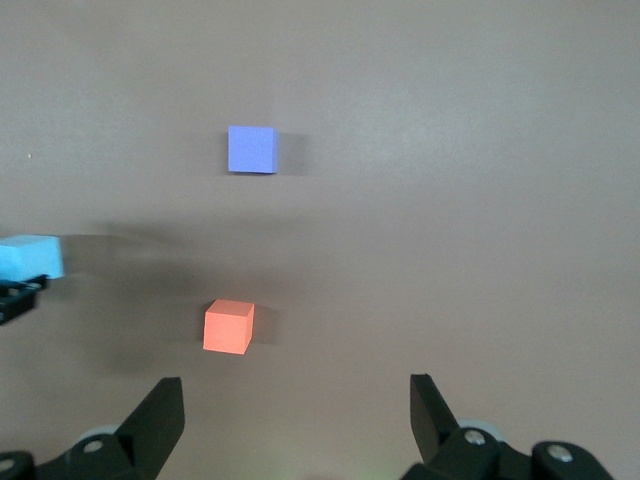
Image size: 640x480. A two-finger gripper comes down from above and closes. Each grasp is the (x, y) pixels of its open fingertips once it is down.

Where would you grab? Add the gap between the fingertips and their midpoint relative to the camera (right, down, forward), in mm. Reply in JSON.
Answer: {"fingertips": [[202, 317], [258, 327]], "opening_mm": 87, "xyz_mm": [-141, 125, 594]}

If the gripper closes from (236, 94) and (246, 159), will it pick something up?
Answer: No

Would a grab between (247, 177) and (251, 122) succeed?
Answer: Yes

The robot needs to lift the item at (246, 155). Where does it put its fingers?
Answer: [[226, 149], [285, 150]]

